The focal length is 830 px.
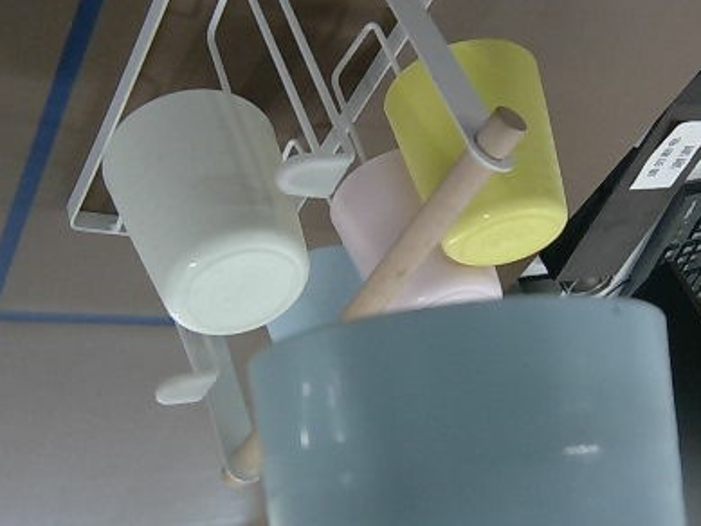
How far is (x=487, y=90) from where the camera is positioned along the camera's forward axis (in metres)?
0.35

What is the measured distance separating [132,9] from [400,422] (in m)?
0.33

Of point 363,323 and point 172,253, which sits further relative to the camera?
point 172,253

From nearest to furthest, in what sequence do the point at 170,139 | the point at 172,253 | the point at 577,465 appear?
the point at 577,465, the point at 172,253, the point at 170,139

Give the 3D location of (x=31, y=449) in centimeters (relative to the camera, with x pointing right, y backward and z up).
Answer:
(-24.6, -67.4, -14.4)

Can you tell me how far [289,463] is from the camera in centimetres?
13.5

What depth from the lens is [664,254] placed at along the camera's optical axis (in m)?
0.94

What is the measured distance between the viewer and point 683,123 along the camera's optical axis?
0.67 meters

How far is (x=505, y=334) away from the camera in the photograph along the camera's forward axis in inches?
4.74

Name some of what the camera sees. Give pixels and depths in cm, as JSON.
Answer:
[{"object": "pale blue plastic cup", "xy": [474, 489], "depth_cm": 11.7}]

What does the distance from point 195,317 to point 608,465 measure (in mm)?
230

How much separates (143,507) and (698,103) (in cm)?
62.0

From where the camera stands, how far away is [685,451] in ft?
2.22

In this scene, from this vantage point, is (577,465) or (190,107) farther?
(190,107)

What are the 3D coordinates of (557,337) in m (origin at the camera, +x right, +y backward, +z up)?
(0.031, -0.122, -0.011)

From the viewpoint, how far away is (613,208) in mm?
737

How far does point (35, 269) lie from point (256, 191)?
25.2 cm

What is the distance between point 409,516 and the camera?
11.9cm
